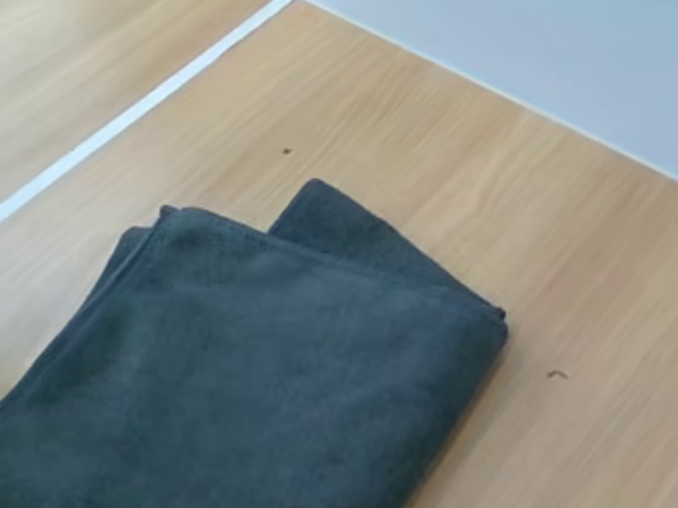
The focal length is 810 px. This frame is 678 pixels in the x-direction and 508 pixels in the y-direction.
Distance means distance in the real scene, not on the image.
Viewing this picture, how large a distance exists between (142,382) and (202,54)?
25.8 centimetres

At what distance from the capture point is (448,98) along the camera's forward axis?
50.9 centimetres

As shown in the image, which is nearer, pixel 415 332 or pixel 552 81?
pixel 415 332

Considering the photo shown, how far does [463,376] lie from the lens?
0.369m

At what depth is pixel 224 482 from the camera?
35.6cm

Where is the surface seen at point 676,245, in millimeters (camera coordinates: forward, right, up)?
(420, 182, 5)

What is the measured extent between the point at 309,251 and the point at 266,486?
0.128 meters

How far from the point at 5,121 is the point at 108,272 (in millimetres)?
167

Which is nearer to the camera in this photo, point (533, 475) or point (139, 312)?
point (533, 475)

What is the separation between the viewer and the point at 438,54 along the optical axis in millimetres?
527

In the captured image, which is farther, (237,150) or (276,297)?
(237,150)

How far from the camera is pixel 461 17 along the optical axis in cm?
49.0

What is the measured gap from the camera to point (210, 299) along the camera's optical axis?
1.366 feet

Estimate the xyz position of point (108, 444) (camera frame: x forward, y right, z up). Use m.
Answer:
(0.374, -0.105, -0.088)

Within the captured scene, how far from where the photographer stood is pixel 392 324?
0.396 meters

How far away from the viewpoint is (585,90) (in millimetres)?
457

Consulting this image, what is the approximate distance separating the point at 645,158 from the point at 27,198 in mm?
363
